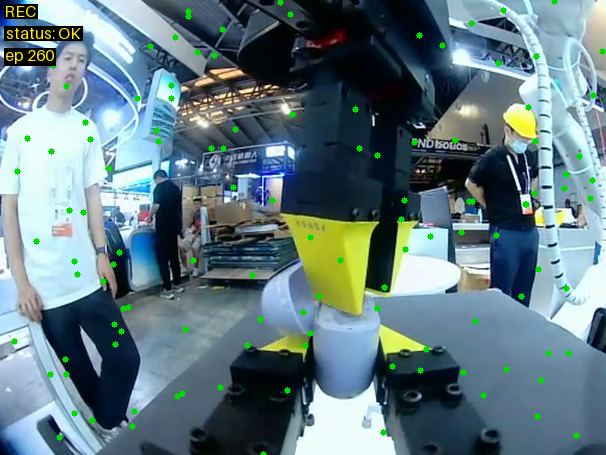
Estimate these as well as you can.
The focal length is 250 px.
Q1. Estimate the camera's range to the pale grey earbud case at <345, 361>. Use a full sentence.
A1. The photo places the pale grey earbud case at <345, 361> at a depth of 0.08 m.

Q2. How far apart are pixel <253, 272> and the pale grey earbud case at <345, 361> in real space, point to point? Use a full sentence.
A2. Between pixel <253, 272> and the pale grey earbud case at <345, 361>, the distance is 2.87 m.

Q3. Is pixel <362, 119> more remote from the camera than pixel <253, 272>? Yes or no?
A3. No

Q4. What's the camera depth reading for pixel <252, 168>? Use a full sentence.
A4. Pixel <252, 168> appears at a camera distance of 5.39 m.

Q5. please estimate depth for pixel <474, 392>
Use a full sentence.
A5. The photo places pixel <474, 392> at a depth of 0.20 m.

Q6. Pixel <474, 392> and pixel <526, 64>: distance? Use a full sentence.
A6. Measured in 3D, the distance from pixel <474, 392> to pixel <526, 64> is 4.14 m.

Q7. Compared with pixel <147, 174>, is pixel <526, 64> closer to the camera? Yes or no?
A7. Yes

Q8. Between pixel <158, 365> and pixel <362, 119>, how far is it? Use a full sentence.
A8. In the real scene, pixel <362, 119> and pixel <158, 365> are separated by 1.76 m, point to point.

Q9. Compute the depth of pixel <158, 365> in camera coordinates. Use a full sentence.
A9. Pixel <158, 365> sits 1.24 m from the camera.

